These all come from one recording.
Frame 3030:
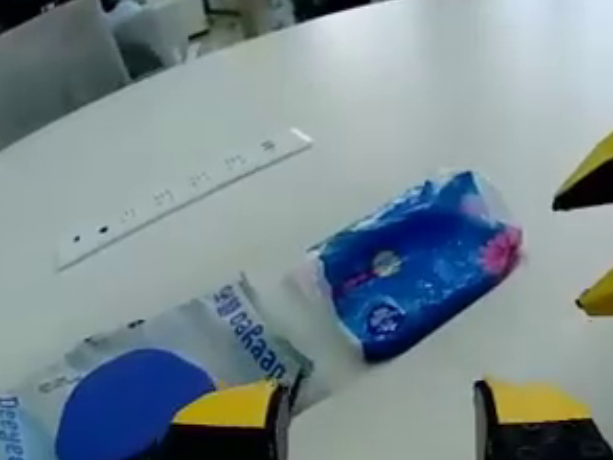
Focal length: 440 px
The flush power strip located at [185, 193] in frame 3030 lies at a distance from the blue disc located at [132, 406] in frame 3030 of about 248 mm.
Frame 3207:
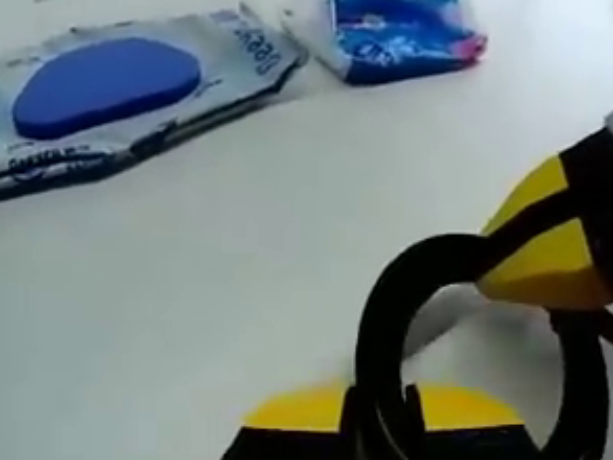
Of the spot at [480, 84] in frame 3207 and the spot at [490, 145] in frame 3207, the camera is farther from the spot at [480, 84] in frame 3207.
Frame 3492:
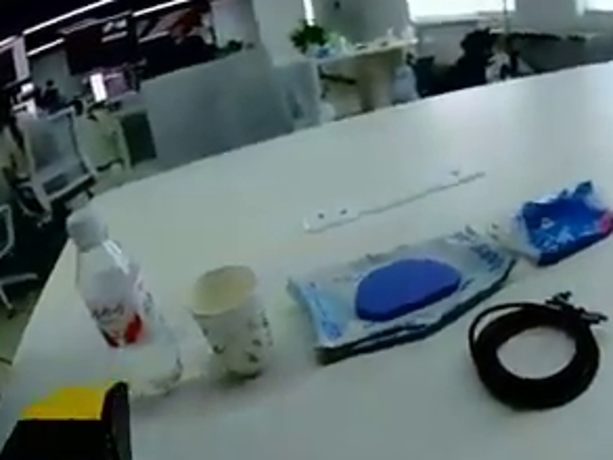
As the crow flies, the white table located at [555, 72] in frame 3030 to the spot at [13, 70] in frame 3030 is 1218 mm.
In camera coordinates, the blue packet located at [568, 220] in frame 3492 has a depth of 449 mm.
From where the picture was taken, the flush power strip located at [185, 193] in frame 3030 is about 437 mm away.
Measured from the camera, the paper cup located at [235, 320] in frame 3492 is 349 mm away.
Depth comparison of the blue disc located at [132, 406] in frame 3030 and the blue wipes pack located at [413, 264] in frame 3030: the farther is the blue wipes pack.
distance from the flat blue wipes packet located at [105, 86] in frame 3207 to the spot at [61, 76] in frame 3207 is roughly 33 mm
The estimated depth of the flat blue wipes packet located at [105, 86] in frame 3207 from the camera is 214 mm.
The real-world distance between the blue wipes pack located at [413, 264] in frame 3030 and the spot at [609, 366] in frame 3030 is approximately 135 mm.
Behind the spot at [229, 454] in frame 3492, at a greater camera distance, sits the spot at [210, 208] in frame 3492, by 488 mm.
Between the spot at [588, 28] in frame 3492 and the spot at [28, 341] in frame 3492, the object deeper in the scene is the spot at [588, 28] in frame 3492.
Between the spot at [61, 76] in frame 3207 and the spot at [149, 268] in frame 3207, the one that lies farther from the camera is the spot at [61, 76] in frame 3207.
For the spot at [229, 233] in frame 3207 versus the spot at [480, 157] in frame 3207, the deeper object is the spot at [480, 157] in frame 3207.
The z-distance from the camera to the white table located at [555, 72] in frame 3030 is 500 mm.
